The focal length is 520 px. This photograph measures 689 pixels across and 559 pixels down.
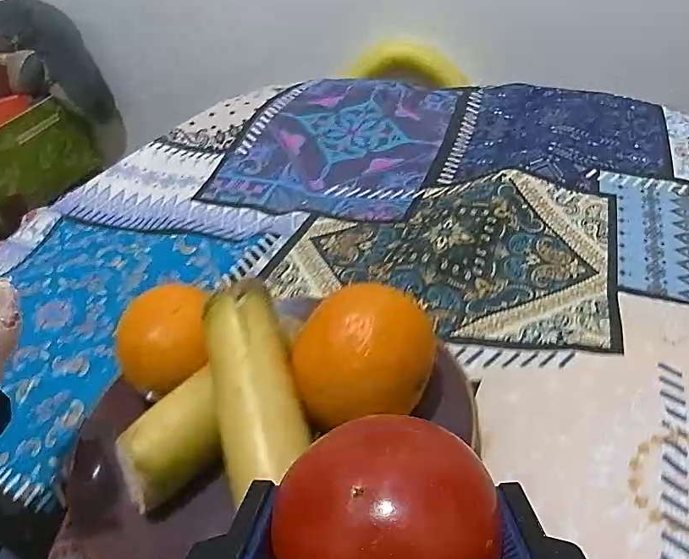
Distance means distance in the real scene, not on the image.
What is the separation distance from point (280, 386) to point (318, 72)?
1251mm

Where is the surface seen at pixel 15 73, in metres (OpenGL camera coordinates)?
(-0.965, 0.653, -1.243)

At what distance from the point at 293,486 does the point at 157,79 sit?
156.7cm

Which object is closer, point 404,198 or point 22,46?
point 404,198

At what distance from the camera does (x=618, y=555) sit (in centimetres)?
16.3

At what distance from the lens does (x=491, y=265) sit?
1.115ft

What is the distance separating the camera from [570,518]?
18.1 centimetres

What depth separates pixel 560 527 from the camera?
17.9 centimetres

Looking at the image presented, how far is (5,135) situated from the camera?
1218 millimetres

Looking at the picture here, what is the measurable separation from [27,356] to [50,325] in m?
0.031

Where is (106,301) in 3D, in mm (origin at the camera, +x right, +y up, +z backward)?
(-174, -11, -355)

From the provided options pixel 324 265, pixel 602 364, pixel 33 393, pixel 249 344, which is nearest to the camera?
pixel 249 344

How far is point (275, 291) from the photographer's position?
356mm

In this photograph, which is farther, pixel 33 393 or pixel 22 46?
pixel 22 46

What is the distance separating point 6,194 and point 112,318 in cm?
122.1

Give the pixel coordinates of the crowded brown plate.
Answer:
[456, 393]

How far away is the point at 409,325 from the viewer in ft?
0.680

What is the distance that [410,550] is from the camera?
0.082m
